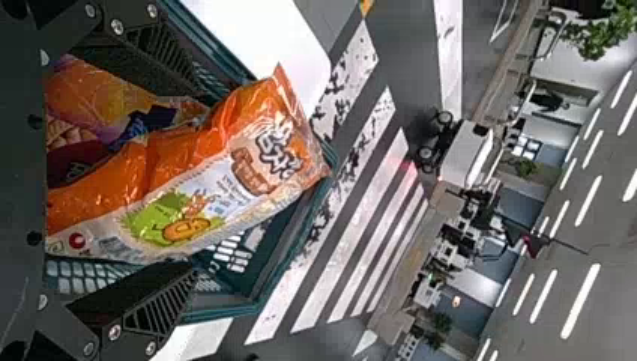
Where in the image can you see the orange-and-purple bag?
[101, 94]

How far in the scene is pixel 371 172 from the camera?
10.122 feet

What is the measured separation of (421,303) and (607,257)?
4.410 meters

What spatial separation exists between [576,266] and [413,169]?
4.160 metres

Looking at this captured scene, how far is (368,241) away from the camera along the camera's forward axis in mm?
3906

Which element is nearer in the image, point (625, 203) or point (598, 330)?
point (598, 330)

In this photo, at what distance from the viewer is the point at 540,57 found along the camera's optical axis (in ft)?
20.992

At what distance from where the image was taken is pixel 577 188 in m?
8.617

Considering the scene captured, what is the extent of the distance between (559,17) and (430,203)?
4.737m

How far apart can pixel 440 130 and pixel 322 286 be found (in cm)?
276.7

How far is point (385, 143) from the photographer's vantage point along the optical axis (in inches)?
121.18

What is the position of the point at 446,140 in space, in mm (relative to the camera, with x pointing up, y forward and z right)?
(487, 4132, 1629)

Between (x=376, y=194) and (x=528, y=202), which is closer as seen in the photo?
(x=376, y=194)

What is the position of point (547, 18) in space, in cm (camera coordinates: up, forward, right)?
(335.5, 675.4, 479.0)

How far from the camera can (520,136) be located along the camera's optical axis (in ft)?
42.519

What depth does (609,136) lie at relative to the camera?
7976 millimetres

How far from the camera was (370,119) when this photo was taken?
2598 millimetres

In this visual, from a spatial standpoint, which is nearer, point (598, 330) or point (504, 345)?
point (598, 330)
